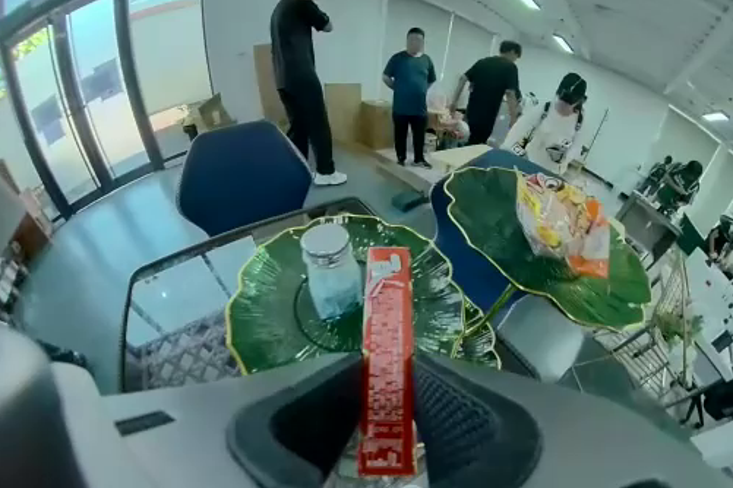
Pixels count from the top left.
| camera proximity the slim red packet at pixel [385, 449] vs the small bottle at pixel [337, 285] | slim red packet |
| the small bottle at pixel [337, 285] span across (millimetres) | 37 |
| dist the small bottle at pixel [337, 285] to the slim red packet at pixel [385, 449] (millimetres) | 107 |
